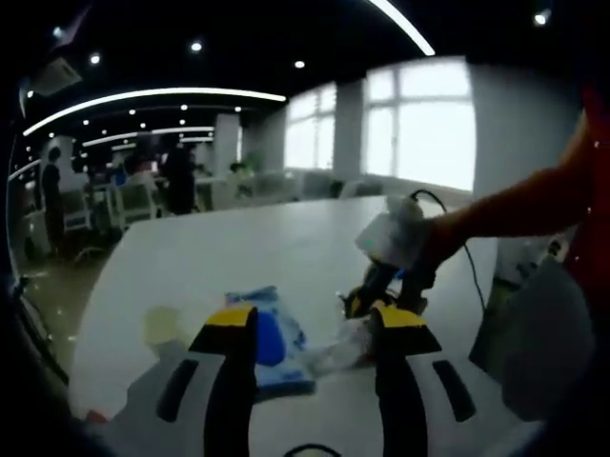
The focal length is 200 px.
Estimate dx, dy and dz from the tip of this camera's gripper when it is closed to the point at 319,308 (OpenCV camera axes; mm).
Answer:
(15, 110, 233)

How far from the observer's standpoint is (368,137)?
9.462 feet

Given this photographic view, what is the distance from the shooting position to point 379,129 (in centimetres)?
269.0

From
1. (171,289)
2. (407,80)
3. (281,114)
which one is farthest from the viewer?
(281,114)

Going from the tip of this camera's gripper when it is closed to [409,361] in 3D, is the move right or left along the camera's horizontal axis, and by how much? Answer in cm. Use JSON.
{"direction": "right", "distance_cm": 3.7}

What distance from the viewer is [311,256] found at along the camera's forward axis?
579 millimetres

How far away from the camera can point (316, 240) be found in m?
0.705

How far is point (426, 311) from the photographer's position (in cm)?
33.5

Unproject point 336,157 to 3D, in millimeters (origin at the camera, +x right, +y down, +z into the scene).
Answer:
(420, -1170, 3446)

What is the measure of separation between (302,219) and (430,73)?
8.818ft

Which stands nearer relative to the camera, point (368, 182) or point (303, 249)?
point (303, 249)

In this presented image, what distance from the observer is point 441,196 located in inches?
83.44

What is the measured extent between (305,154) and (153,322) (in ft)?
14.068

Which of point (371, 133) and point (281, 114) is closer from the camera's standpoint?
point (371, 133)

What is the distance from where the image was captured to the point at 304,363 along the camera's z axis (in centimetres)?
23.2

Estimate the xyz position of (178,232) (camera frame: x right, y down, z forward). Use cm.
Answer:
(-53.9, 3.7, 68.4)

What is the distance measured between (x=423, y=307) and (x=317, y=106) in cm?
422.3

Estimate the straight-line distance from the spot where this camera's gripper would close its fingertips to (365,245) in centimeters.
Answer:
11.8

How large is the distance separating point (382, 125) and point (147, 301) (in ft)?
10.417

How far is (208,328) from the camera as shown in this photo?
0.255ft

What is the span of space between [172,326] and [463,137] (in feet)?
8.976

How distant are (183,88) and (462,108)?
461.1 cm

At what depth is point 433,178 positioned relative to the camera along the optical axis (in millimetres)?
2183

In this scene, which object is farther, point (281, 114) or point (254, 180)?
point (281, 114)

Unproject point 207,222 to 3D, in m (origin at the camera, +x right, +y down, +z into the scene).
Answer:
(-0.484, -0.006, 0.837)

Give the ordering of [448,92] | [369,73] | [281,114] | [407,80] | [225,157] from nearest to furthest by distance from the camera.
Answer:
[448,92] → [407,80] → [369,73] → [281,114] → [225,157]

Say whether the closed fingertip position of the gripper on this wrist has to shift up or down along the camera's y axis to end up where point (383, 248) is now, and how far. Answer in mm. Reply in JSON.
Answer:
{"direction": "up", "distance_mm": 25}
